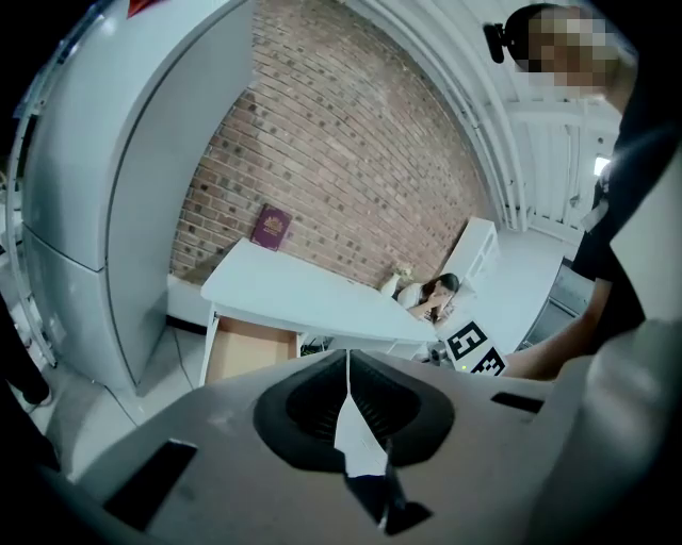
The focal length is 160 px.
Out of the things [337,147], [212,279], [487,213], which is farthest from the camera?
[487,213]

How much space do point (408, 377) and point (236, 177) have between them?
97.9cm

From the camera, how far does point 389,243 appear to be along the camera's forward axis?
121.3cm

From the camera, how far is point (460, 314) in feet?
6.159

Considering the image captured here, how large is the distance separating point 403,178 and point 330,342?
1.329 m

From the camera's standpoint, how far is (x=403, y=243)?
1.272m

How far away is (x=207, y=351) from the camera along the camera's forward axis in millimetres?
338

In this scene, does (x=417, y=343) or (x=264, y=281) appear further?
(x=417, y=343)

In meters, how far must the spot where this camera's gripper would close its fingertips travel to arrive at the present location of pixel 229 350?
0.566

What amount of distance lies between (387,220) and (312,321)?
92.7 cm

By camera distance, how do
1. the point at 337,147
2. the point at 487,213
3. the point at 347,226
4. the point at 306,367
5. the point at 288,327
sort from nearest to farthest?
1. the point at 306,367
2. the point at 288,327
3. the point at 337,147
4. the point at 347,226
5. the point at 487,213

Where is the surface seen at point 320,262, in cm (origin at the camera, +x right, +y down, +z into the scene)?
(-15.7, -6.7, 105.1)

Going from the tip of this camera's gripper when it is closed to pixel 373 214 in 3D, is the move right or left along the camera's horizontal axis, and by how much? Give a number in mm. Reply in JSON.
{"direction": "right", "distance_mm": 193}

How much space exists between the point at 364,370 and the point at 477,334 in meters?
0.192

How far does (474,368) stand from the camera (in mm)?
141

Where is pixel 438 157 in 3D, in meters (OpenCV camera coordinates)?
(0.781, -0.959, 1.052)

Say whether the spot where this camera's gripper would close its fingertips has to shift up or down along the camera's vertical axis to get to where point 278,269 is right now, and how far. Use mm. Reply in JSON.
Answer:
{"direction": "up", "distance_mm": 65}

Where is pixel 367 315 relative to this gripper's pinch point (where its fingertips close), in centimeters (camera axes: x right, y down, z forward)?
(10.2, 15.4, 64.2)

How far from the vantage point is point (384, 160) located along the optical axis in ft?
2.997

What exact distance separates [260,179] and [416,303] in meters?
1.402

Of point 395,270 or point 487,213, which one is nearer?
point 395,270

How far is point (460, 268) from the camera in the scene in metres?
1.406

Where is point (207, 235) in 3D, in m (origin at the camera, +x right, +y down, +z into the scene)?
(-0.735, -0.198, 0.703)

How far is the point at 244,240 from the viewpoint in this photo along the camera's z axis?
75.8cm

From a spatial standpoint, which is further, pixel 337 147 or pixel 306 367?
pixel 337 147

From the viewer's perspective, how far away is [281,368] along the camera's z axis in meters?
0.070

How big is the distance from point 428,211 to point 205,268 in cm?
168.0
